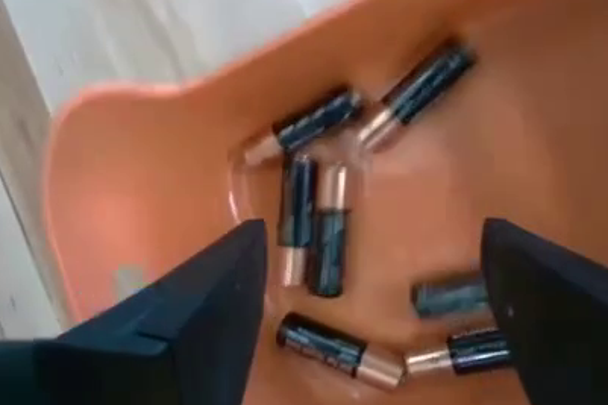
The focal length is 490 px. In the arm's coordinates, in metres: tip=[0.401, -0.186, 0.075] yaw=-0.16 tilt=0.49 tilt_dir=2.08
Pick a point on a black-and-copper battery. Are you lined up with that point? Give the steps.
Black-and-copper battery: at (363, 360)
Spot straight below the gripper: (426, 209)
Error right in the image ≈ -0.022 m
Error up in the image ≈ -0.054 m
Image right, in the arm's axes = (cos(yaw), sin(yaw)) = (cos(-0.16), sin(-0.16)) = (0.987, -0.159)
Image up, in the arm's axes = (-sin(yaw), cos(yaw)) = (0.159, 0.987)
Move = error right × image right + error up × image up = -0.022 × (0.987, -0.159) + (-0.054) × (0.159, 0.987) = (-0.030, -0.050) m
Target = tip + move = (0.401, -0.186) + (-0.030, -0.050) = (0.371, -0.236) m
Distance to move = √((-0.030)² + (-0.050)²) = 0.058 m
Lined up (within 0.02 m)? 0.058 ≥ 0.02, so no
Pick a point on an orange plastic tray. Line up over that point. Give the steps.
Orange plastic tray: at (555, 146)
Spot straight below the gripper: (426, 209)
Error right in the image ≈ 0.044 m
Error up in the image ≈ 0.023 m
Image right, in the arm's axes = (cos(yaw), sin(yaw)) = (cos(-0.16), sin(-0.16)) = (0.987, -0.159)
Image up, in the arm's axes = (-sin(yaw), cos(yaw)) = (0.159, 0.987)
Move = error right × image right + error up × image up = 0.044 × (0.987, -0.159) + 0.023 × (0.159, 0.987) = (0.047, 0.016) m
Target = tip + move = (0.401, -0.186) + (0.047, 0.016) = (0.448, -0.170) m
Distance to move = √(0.047² + 0.016²) = 0.050 m
Lined up to begin with (within 0.02 m)? 0.050 ≥ 0.02, so no
